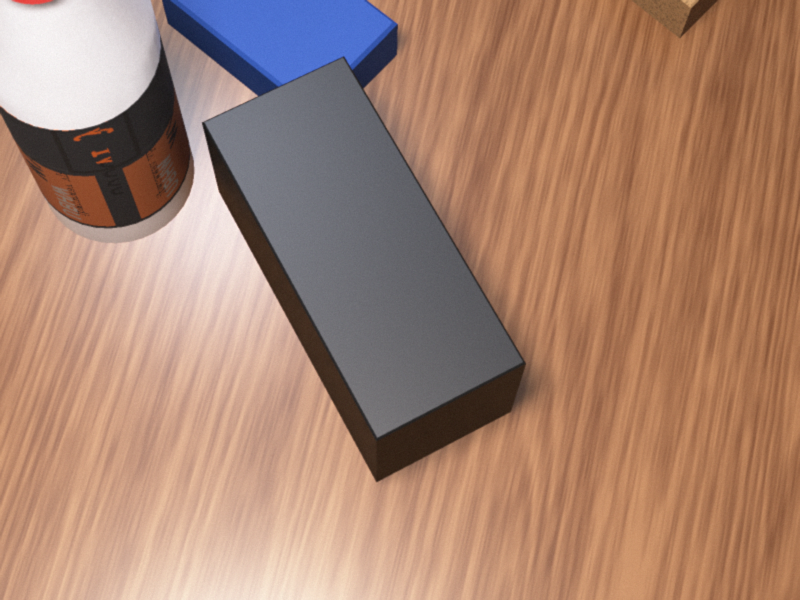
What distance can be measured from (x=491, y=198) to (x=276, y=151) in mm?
101

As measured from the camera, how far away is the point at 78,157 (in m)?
0.50

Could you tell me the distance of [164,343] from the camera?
55.9 cm

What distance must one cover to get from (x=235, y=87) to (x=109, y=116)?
4.77 inches

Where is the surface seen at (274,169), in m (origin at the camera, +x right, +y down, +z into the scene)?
(-0.043, -0.045, 0.517)

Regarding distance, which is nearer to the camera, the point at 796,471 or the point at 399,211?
the point at 399,211

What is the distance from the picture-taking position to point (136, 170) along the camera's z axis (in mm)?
522

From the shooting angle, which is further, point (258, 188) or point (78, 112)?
point (258, 188)

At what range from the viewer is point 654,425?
55.1cm

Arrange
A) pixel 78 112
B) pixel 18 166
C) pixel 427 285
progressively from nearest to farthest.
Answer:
1. pixel 78 112
2. pixel 427 285
3. pixel 18 166

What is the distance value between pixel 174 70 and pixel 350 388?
178 mm

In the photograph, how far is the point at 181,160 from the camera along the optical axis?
55.3cm

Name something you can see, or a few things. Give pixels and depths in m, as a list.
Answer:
- box (363,268): 0.505 m

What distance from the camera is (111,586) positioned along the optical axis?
1.732ft

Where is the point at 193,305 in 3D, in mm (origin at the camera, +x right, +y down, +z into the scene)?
(-78, 2, 564)

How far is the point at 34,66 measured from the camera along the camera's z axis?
0.46m

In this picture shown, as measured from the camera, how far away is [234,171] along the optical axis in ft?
1.69

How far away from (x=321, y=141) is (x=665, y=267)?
0.477ft
